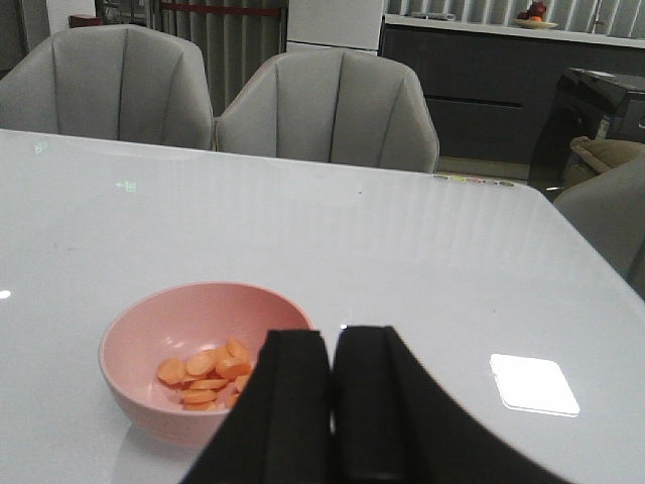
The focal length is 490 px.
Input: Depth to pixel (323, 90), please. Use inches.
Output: 44.7 in
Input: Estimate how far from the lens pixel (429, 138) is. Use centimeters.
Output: 101.5 cm
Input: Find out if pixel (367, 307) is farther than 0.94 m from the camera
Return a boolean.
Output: false
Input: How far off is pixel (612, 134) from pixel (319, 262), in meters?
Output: 1.454 m
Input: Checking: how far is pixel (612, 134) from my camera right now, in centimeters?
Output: 160.8 cm
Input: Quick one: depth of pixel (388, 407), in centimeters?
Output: 9.0 cm
